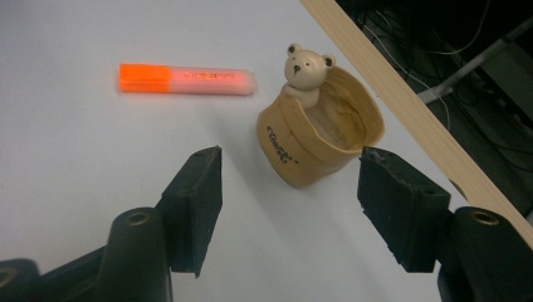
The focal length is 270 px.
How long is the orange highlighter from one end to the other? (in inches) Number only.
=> 4.6
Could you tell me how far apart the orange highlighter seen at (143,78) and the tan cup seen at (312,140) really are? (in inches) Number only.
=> 5.9
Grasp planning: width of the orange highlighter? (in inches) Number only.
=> 0.9
